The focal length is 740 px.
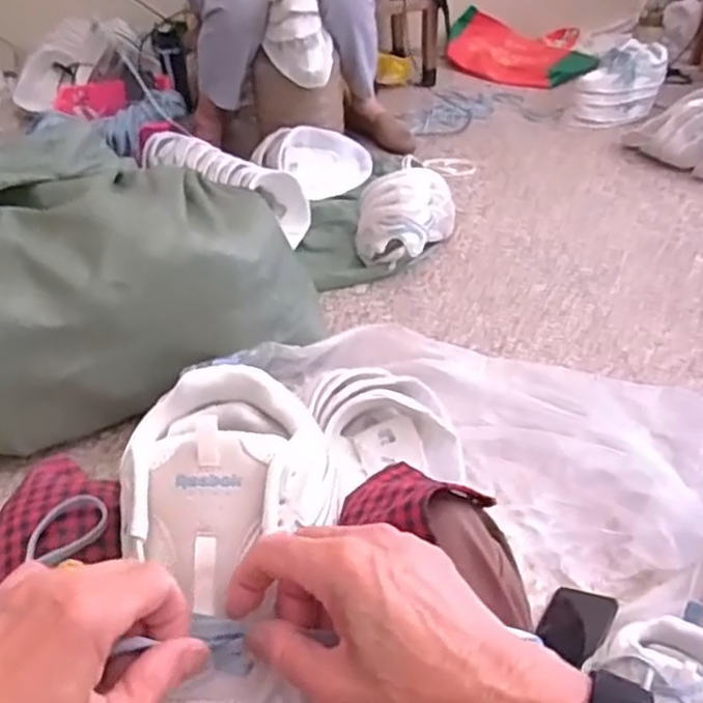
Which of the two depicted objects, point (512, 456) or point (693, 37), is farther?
point (693, 37)

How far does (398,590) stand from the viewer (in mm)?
306

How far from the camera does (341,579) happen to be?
308 mm

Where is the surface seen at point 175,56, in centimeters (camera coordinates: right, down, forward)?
(-46.0, -77.2, 194.1)

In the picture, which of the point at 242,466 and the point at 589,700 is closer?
the point at 589,700

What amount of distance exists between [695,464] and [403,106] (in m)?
1.33

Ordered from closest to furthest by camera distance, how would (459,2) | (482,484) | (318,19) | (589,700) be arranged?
(589,700) < (482,484) < (318,19) < (459,2)

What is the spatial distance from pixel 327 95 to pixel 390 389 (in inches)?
35.84

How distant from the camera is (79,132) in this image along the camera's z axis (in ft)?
4.29

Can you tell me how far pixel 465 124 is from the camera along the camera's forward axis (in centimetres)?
190.9

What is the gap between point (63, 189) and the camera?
119.4 cm

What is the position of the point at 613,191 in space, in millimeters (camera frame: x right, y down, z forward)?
(570, -349, 1616)

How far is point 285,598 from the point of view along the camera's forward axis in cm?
36.6

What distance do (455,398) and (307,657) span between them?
81.5 centimetres

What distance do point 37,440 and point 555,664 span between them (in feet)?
2.99

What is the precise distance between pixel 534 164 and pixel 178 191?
953mm

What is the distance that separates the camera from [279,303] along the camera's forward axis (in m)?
1.10

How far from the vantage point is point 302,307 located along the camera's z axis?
1169 millimetres

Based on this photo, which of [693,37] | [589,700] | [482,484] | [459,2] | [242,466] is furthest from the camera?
[459,2]

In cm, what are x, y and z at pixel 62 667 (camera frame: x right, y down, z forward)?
(-10.4, 11.3, 26.6)

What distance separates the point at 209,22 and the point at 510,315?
86.6cm

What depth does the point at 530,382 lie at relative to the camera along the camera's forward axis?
1.16 metres

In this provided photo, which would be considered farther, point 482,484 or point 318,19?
point 318,19
